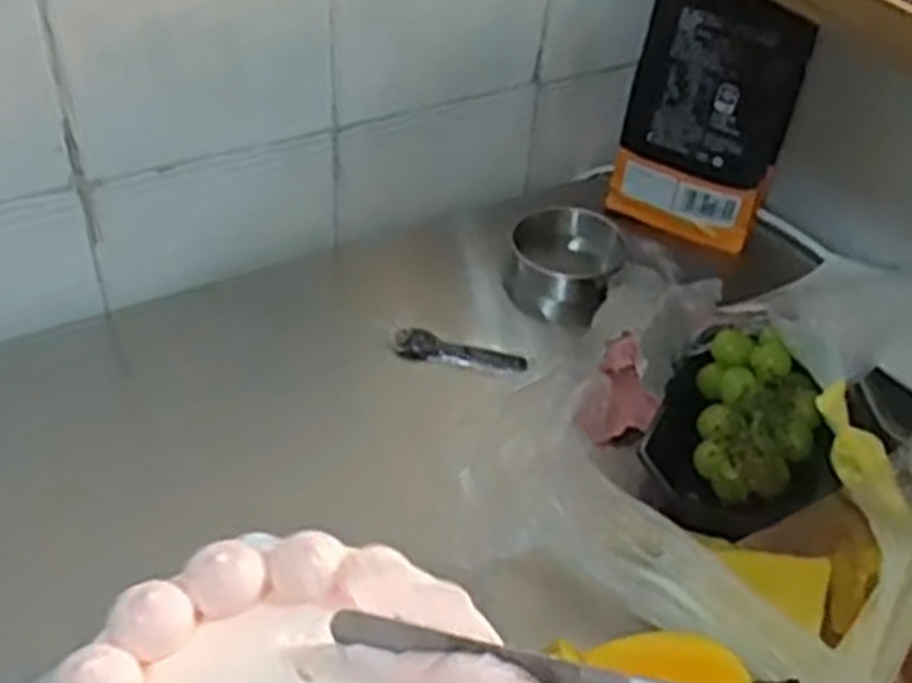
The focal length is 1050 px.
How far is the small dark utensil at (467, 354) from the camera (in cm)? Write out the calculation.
Edge pixels: (393, 343), (528, 360)
True size ≈ 10.6 cm
Apparent size = √((528 - 393)² + (360 - 343)²) = 136 px
Distance from the camera = focal length · true size / apparent size = 1050 · 10.6 / 136 = 81.8 cm
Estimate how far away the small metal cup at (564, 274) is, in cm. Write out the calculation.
Edge pixels: (504, 266), (622, 266)
True size ≈ 10.3 cm
Apparent size = 622 - 504 = 118 px
Distance from the camera = focal length · true size / apparent size = 1050 · 10.3 / 118 = 91.7 cm
